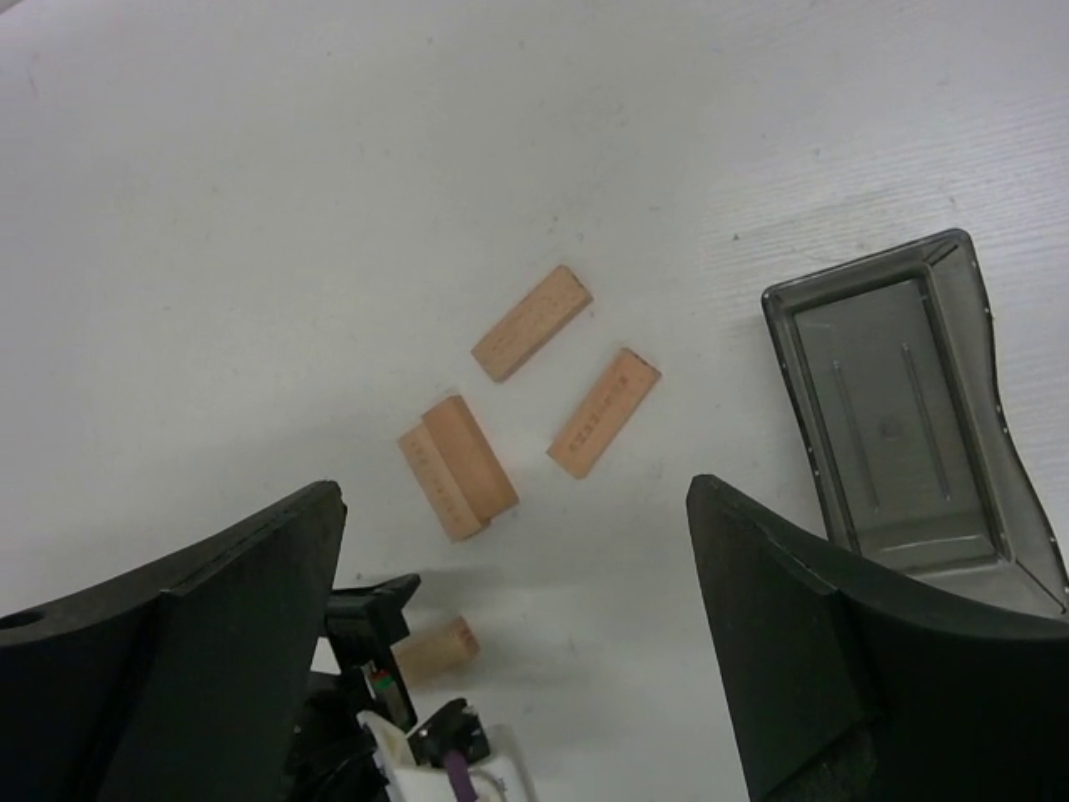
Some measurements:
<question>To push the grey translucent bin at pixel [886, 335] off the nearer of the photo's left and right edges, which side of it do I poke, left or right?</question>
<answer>left</answer>
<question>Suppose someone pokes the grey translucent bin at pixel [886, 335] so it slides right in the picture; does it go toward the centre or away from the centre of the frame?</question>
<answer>away from the centre</answer>
